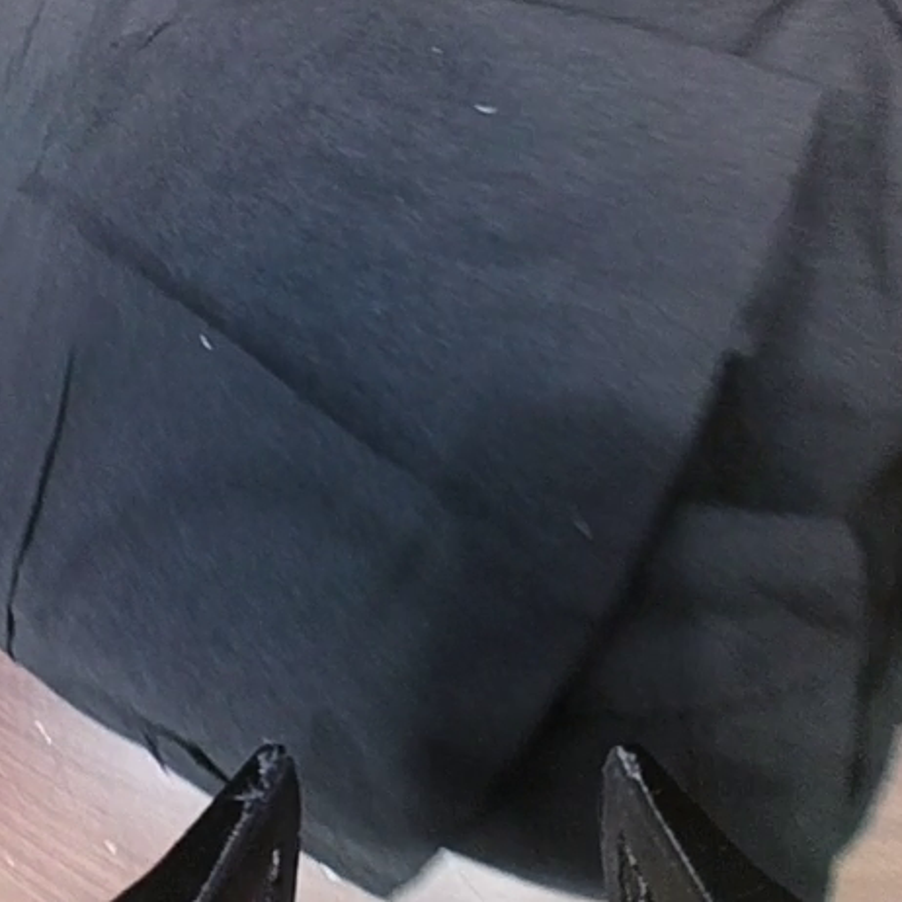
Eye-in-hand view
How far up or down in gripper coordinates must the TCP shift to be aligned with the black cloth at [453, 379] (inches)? 1.8 up
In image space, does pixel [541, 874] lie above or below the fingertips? below
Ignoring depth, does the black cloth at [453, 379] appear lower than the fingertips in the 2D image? no
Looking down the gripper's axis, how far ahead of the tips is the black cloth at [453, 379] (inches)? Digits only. 2.0
